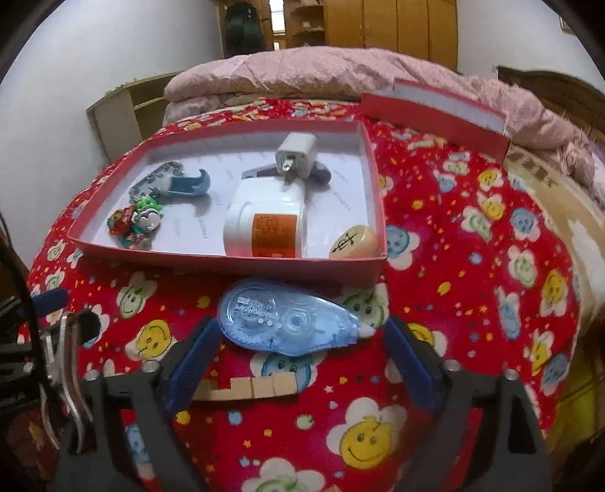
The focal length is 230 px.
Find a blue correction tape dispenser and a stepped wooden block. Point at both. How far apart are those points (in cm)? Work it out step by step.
Blue correction tape dispenser: pixel (289, 322), depth ~ 11.5 cm
Stepped wooden block: pixel (252, 386), depth ~ 10.0 cm
Gap in the image plane ~ 3.6 cm
Depth gap = 11.5 - 10.0 = 1.5 cm
Straight-line distance = sqrt(gap in the image plane**2 + depth gap**2) = sqrt(3.6**2 + 1.5**2) = 3.9 cm
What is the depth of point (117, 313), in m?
0.131
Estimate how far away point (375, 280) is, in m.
0.133
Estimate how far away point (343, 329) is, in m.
0.114
